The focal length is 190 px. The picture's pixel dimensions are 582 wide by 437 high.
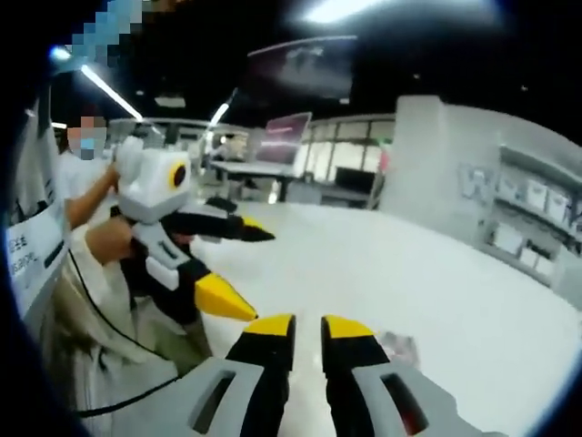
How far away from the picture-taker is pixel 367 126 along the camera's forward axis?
12.162 ft

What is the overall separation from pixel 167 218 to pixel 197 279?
106 mm

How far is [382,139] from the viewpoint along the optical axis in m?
3.483

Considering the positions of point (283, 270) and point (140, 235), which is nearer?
point (140, 235)

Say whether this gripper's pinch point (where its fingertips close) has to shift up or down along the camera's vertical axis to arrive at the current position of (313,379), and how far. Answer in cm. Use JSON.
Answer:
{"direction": "down", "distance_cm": 6.5}

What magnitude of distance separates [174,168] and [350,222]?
636 millimetres

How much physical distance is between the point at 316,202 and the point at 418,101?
2349mm

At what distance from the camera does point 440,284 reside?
31.3cm

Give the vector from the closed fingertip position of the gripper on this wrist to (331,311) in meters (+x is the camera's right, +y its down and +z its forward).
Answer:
(0.021, 0.044, 0.081)

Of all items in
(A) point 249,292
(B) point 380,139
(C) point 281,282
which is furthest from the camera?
(B) point 380,139

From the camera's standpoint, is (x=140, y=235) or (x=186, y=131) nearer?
(x=140, y=235)

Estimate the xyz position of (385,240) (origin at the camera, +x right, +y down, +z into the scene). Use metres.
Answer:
(0.250, 0.042, 0.556)

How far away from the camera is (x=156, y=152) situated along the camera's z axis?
4.59 inches

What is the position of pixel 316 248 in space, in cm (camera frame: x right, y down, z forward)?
(2.5, 4.3, 39.5)

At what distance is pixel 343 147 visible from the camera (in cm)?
426.0

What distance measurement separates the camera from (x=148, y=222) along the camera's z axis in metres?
0.127

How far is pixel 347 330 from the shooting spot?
0.277 ft

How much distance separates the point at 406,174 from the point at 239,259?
2.868 meters

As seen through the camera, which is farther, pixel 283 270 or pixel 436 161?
pixel 436 161

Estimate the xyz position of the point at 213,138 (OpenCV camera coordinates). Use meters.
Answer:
(-2.851, -2.775, 5.132)

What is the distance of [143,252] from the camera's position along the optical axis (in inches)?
4.50

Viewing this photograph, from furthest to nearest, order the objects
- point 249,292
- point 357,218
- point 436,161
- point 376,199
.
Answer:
point 376,199, point 436,161, point 357,218, point 249,292

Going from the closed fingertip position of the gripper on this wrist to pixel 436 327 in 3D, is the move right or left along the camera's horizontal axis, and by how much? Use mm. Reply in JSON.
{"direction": "right", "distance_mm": 168}

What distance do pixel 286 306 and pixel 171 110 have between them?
19.993 feet

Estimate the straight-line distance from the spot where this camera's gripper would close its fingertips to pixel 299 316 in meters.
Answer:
0.078

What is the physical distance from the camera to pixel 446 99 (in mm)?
1812

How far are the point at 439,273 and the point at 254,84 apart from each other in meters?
1.027
